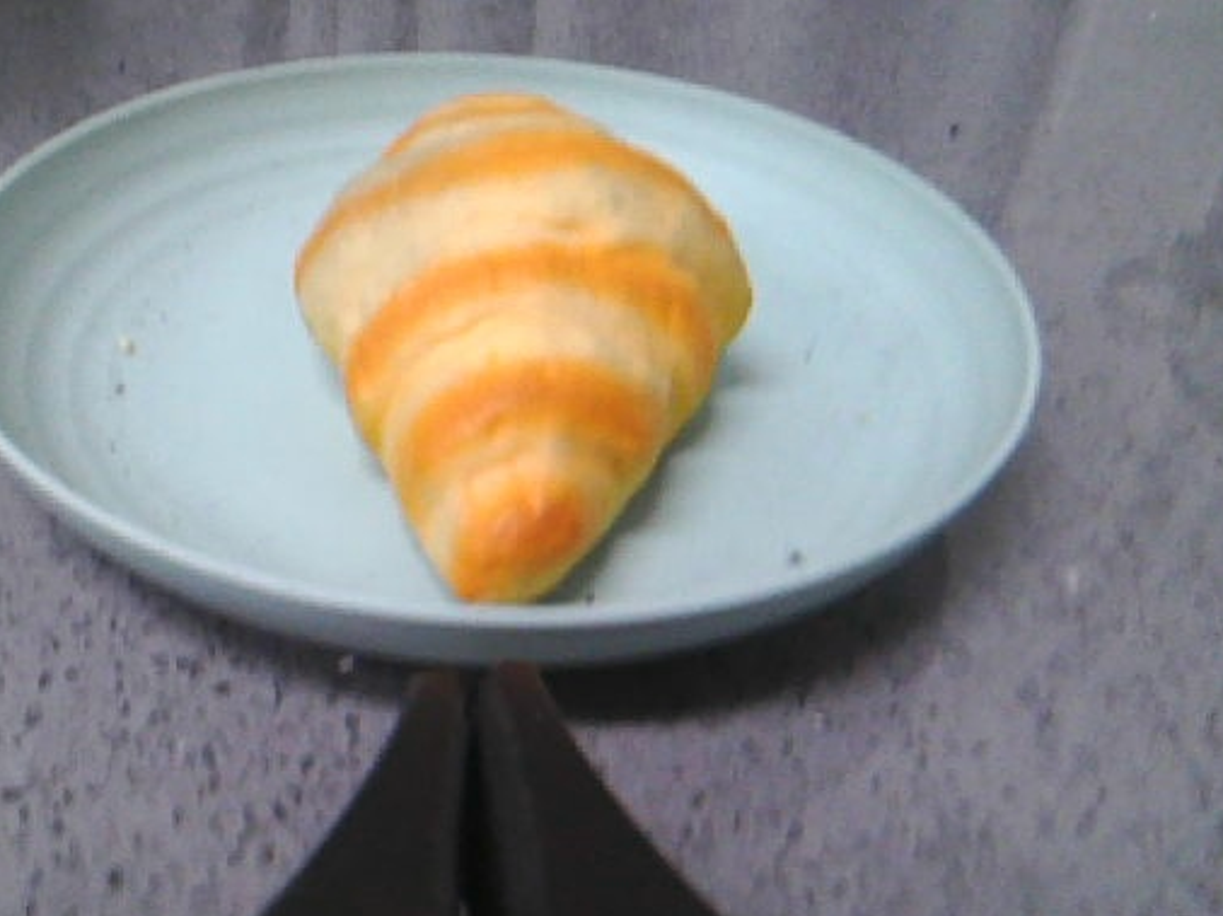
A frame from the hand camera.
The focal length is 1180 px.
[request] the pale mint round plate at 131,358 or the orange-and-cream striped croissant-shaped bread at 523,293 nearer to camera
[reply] the orange-and-cream striped croissant-shaped bread
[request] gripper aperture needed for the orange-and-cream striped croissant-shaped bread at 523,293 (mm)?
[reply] Close to 72 millimetres.
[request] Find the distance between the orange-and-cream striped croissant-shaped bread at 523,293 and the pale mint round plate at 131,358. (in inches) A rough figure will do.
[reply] It's about 3 inches.
